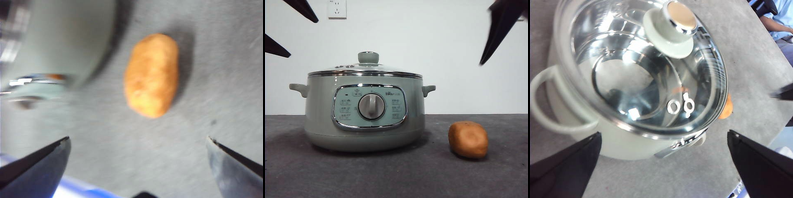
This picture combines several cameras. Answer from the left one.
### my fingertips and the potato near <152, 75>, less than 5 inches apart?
Yes.

